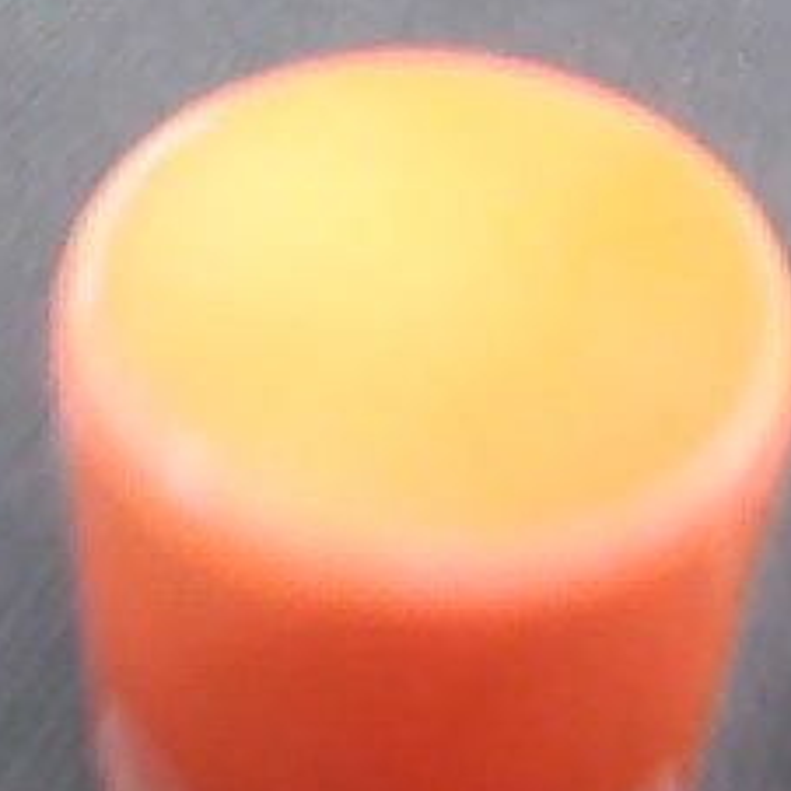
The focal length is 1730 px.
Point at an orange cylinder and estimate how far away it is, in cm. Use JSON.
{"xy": [425, 341], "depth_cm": 9.0}
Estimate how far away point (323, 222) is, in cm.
9.7
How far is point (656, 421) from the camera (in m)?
0.086
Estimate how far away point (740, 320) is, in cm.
9.2
